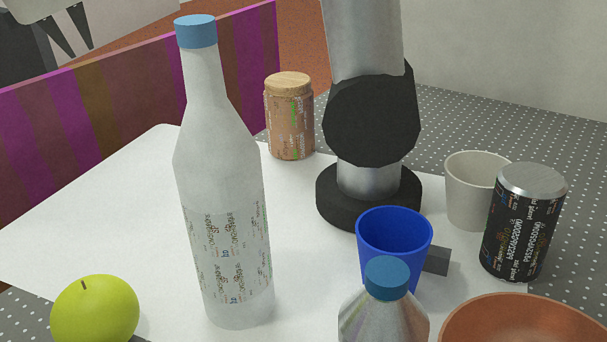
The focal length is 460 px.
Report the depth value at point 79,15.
about 52.0 centimeters
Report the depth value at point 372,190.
about 57.9 centimeters
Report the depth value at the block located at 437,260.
about 51.4 centimeters
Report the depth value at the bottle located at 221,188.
about 37.7 centimeters
